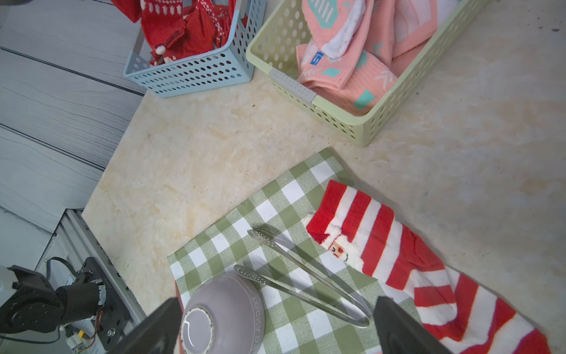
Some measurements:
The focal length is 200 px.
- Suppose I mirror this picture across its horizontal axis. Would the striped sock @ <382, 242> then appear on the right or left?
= right
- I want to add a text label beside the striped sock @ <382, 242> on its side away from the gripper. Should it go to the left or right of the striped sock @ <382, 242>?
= right
